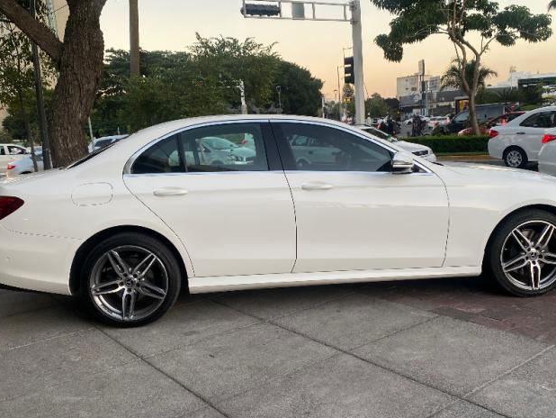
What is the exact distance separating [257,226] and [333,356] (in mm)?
1157

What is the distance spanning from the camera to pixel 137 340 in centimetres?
415

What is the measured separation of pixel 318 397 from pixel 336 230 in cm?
155

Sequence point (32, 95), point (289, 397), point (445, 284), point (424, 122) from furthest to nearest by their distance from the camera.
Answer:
point (424, 122), point (32, 95), point (445, 284), point (289, 397)

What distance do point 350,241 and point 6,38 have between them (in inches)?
692

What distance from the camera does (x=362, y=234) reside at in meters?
4.40

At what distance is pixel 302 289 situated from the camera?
16.9 feet

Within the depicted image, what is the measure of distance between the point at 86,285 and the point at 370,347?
2075 millimetres

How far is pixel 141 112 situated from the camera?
21.1 metres

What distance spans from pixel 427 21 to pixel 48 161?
14.2 metres

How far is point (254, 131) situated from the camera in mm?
4531

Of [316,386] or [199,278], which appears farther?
[199,278]

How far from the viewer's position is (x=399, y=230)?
4.44 m

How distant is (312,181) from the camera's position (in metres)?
4.37

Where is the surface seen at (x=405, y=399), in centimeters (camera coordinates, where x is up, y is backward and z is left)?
(-100, -301, -67)

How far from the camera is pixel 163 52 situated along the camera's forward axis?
62.6 meters

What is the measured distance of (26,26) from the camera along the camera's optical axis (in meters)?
10.8

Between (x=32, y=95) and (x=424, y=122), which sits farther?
(x=424, y=122)

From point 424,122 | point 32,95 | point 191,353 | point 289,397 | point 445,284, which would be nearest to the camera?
point 289,397

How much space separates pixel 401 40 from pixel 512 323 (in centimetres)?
2083

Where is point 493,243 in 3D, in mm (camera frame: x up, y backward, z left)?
(-274, -4541, -1702)

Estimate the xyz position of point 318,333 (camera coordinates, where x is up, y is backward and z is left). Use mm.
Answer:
(-875, -4055, -288)

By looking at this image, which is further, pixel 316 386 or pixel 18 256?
pixel 18 256
